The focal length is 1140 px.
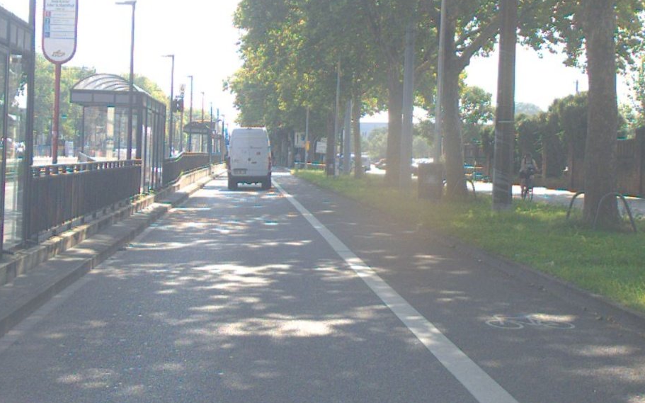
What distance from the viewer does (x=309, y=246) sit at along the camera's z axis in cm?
1863

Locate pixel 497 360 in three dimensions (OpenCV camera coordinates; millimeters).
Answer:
(1286, 1111, 8532)

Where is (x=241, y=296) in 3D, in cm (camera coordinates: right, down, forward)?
(-86, 95, 1206)

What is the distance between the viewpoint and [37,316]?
34.3 feet

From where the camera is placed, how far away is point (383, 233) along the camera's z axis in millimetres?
21568

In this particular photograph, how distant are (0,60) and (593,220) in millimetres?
13310

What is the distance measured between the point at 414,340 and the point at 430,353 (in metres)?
0.62

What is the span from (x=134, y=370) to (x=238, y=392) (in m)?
1.13

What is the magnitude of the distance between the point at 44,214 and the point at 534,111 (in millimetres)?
52633

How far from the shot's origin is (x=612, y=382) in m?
7.68

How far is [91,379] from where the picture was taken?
761 centimetres

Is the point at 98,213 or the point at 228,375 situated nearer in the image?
the point at 228,375

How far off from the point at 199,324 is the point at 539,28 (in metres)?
39.3

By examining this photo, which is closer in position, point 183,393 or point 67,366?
point 183,393

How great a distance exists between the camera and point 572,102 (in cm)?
5458

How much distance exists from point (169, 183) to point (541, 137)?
26767 mm

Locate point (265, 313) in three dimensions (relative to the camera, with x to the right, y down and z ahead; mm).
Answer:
(-543, 1002, 10792)

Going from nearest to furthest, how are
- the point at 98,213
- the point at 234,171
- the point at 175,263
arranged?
the point at 175,263, the point at 98,213, the point at 234,171

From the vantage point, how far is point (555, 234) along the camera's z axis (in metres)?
19.0

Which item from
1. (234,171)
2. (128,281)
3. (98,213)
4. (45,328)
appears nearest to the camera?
(45,328)

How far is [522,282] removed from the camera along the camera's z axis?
13653mm

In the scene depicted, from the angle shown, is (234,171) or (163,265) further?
(234,171)

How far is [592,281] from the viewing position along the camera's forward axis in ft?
40.4
